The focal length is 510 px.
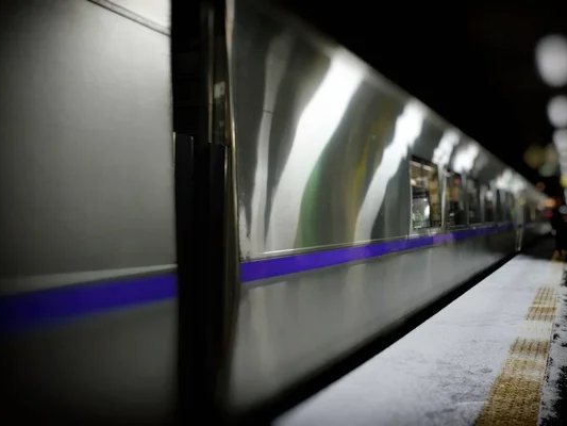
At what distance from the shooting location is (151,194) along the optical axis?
9.01 ft

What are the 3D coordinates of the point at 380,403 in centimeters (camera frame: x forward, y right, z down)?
(354, 68, 132)

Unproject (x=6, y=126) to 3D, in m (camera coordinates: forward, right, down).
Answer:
(2.07, -1.11, -0.35)

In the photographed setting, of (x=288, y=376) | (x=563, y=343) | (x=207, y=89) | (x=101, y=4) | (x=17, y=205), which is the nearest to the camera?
(x=17, y=205)

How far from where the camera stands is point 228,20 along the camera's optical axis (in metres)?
3.09

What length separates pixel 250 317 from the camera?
128 inches

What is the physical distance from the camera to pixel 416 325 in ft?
21.4

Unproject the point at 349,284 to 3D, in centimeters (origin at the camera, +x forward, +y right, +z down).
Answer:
(467, 61, 66)

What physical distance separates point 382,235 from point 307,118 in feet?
6.40

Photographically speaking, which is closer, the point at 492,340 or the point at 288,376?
the point at 288,376

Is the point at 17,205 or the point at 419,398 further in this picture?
the point at 419,398

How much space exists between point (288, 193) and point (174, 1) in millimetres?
1500

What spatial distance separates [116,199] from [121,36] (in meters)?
0.83

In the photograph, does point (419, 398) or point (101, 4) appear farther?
point (419, 398)

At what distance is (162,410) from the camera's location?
2.77 m

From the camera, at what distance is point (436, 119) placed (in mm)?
7267

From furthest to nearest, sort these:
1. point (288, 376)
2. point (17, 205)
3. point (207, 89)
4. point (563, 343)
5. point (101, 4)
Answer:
1. point (563, 343)
2. point (288, 376)
3. point (207, 89)
4. point (101, 4)
5. point (17, 205)

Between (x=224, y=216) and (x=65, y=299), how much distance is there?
3.56 ft

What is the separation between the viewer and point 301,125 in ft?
12.9

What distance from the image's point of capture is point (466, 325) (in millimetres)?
5924

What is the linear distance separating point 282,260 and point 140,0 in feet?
6.12

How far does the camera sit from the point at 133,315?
255cm

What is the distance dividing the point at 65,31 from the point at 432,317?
537cm
